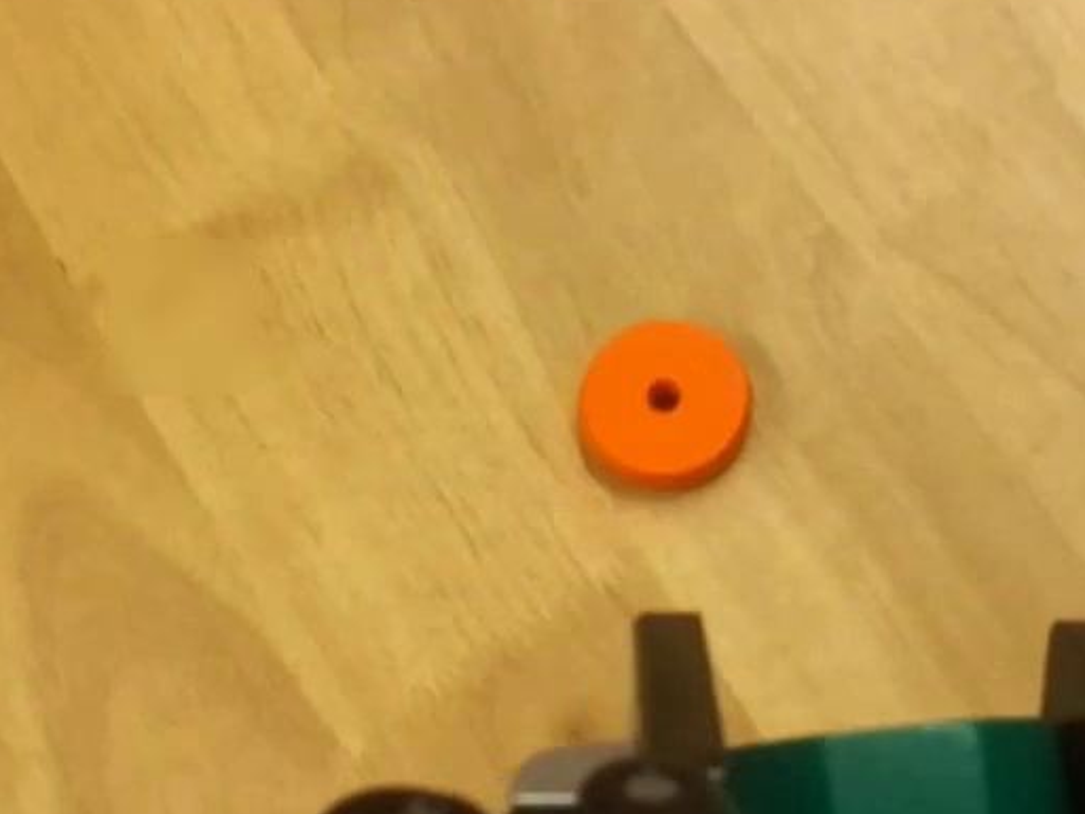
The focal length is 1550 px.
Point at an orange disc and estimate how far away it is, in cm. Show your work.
Location: (667, 402)
Edges: (580, 405), (751, 405)
Apparent size = 751 − 580 = 171 px
Actual size ≈ 3.7 cm
Depth = focal length × actual size ÷ apparent size = 1550 × 3.7 ÷ 171 = 33.5 cm
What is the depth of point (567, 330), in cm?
34.9
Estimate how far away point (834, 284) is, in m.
0.344
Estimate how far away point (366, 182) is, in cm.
36.2
